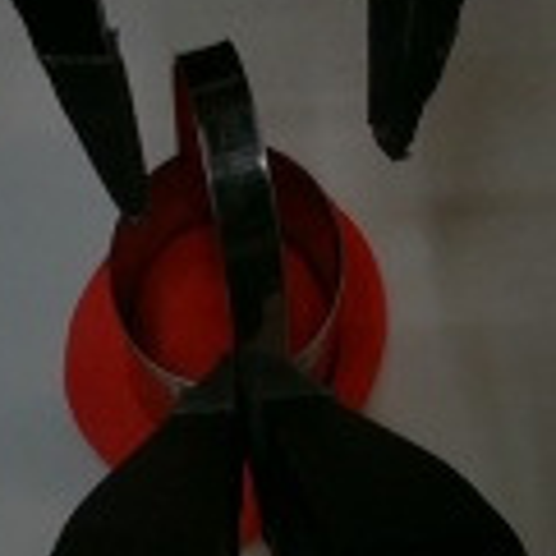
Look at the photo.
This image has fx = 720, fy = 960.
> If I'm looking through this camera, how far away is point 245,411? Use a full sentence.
The z-distance from the camera to point 245,411 is 126 mm.
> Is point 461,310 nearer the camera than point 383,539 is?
no
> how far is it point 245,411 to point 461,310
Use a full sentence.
From point 245,411 to point 461,310 it is 109 mm.
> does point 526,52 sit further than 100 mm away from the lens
yes
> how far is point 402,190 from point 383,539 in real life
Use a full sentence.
The estimated distance from point 402,190 to point 383,539 is 165 mm.
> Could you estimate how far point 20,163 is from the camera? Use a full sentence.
The distance between the lens and point 20,163 is 243 mm.
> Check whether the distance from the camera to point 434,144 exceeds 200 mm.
yes
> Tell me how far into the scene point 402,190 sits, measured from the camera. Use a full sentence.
Point 402,190 has a depth from the camera of 237 mm.
